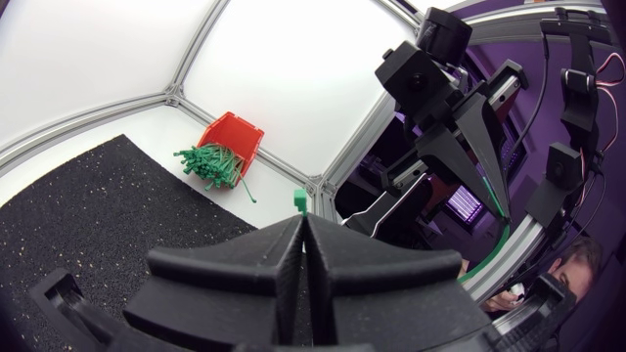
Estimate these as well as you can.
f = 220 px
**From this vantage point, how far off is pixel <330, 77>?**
Roughly 0.742 meters.

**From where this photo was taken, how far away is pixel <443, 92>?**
Roughly 0.145 meters.

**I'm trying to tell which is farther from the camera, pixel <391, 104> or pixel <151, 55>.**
Pixel <391, 104>.

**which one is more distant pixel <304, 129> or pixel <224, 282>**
Pixel <304, 129>.

